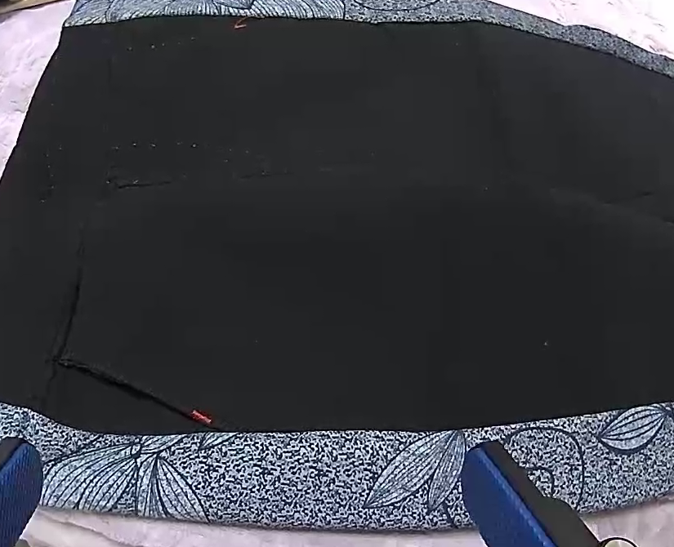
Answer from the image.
Okay, the point at (527, 543) versus the point at (556, 91): which one's closer to the camera? -> point at (527, 543)
Okay, the point at (110, 165) versus the point at (578, 348): which one's closer to the camera? -> point at (578, 348)
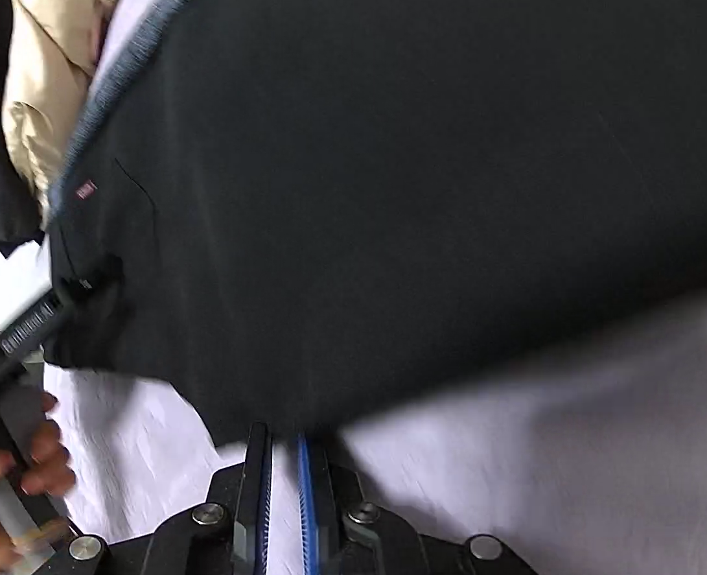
Okay, the point at (505, 257) versus the point at (95, 274): which one's closer to the camera? -> point at (505, 257)
Okay, the point at (277, 362) versus the point at (543, 409): which one's closer to the camera? -> point at (543, 409)
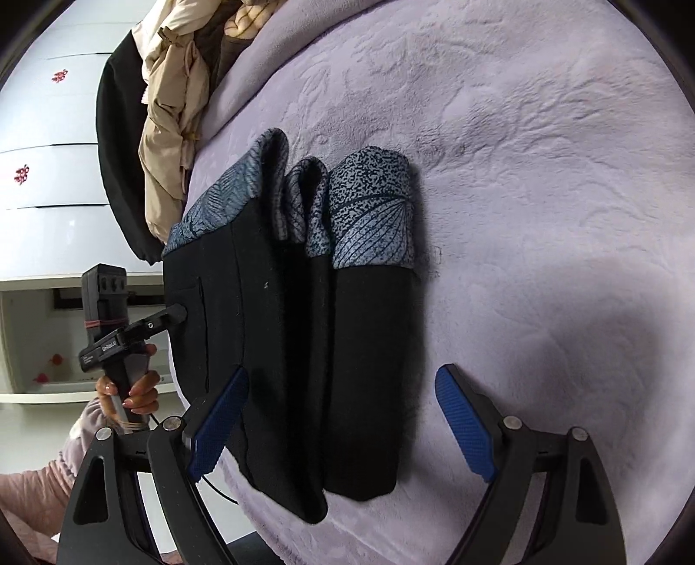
Okay, the point at (329, 313) versus the point at (118, 220): which one's closer to the camera? -> point at (329, 313)
Okay, the point at (419, 503) versus the point at (543, 428): which one's closer to the camera? -> point at (543, 428)
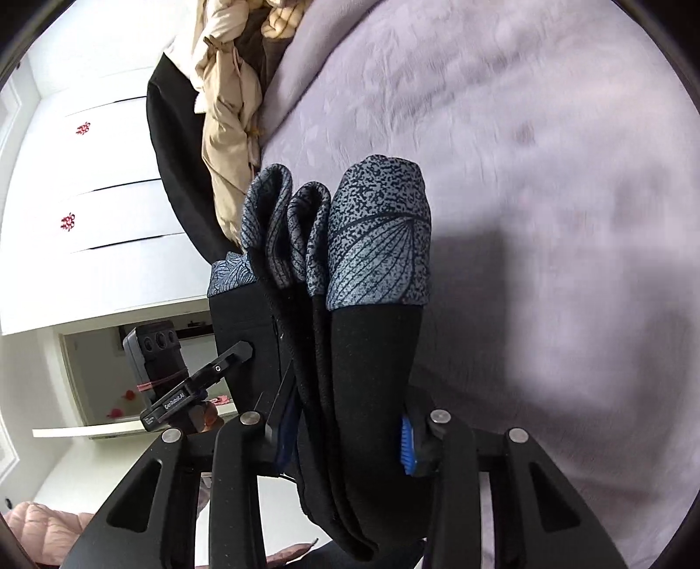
Okay, the point at (469, 219) versus the point at (162, 244): which one's closer to the camera? -> point at (469, 219)
Okay, the point at (461, 409) versus the point at (503, 465): which one's closer to the camera? -> point at (503, 465)
